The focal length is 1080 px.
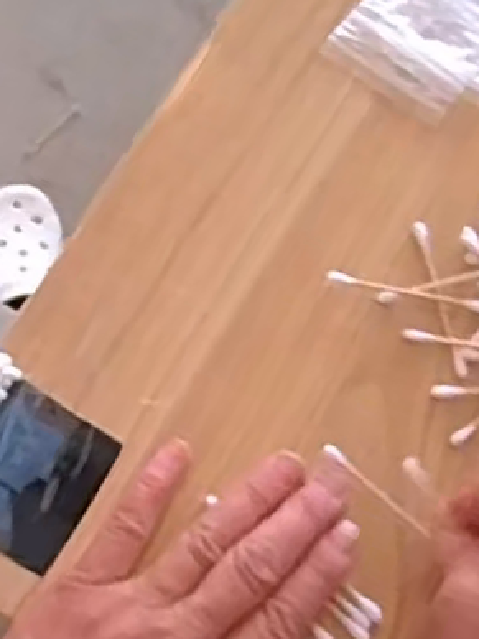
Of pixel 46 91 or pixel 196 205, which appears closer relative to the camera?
pixel 196 205

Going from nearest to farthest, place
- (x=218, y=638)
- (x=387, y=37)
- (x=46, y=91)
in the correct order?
(x=218, y=638) < (x=387, y=37) < (x=46, y=91)

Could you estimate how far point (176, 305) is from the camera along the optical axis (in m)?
0.466

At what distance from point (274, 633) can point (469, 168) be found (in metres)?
0.226

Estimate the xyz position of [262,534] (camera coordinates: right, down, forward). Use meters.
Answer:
(0.008, 0.080, 0.422)

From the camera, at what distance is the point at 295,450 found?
45.7 centimetres

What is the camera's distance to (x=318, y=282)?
0.480 metres

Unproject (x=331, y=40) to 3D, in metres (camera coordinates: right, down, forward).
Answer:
(0.045, -0.135, 0.521)

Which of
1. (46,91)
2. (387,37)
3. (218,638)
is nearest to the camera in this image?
(218,638)

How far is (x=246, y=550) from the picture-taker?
41.7cm

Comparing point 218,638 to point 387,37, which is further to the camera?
point 387,37

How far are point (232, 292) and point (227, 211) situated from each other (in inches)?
1.49

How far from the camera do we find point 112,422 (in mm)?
447

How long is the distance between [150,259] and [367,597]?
0.162 metres

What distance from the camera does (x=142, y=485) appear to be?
42.8 centimetres

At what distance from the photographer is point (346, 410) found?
1.523 feet

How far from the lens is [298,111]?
505 mm

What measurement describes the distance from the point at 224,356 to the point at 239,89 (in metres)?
0.129

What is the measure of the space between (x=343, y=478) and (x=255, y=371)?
0.057m

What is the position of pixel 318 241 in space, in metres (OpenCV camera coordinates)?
(0.035, -0.035, 0.486)

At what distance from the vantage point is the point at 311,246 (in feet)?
1.592

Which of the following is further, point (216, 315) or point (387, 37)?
point (387, 37)

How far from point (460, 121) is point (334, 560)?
214 mm
